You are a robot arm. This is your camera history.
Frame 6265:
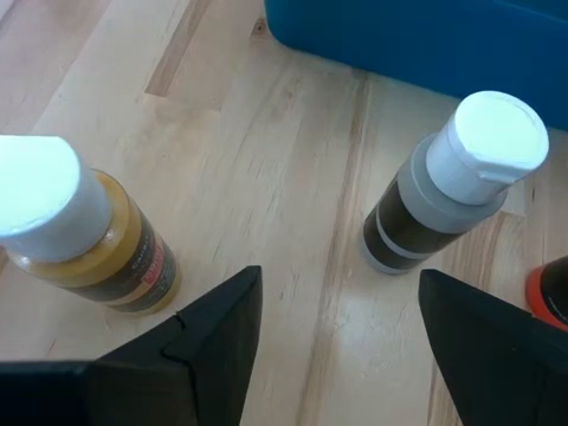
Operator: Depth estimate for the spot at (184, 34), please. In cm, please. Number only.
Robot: 23.5
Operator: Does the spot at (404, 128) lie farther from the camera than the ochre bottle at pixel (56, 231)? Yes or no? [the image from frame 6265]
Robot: Yes
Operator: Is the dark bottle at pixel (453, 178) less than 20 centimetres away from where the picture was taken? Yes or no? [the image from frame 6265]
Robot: Yes
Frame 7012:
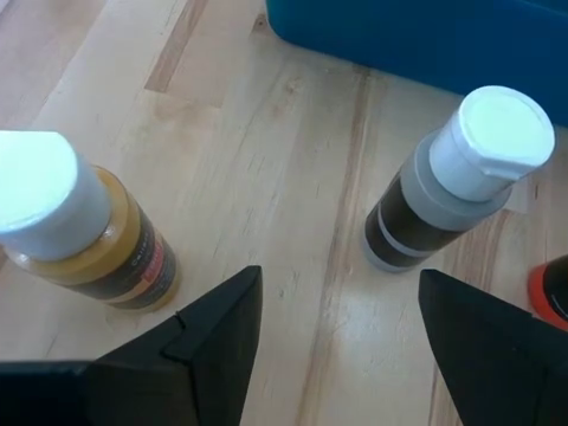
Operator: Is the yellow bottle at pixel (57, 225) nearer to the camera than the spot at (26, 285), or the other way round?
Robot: yellow bottle at pixel (57, 225)
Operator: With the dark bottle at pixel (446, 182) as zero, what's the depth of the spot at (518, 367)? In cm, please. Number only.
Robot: -4.7
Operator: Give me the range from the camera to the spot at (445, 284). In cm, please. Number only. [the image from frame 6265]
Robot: 9.0
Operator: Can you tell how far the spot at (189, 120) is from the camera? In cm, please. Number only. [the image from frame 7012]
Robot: 21.0
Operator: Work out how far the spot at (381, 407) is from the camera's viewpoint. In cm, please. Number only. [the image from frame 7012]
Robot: 16.2
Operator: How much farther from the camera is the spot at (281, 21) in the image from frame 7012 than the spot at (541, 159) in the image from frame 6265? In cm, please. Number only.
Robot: 12.4
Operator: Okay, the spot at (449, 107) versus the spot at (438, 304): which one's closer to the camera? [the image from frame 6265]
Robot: spot at (438, 304)
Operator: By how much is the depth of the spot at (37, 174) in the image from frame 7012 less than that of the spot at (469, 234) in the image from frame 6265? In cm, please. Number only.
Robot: 10.9
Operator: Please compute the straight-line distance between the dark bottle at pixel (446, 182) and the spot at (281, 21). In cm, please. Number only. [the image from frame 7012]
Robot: 15.7
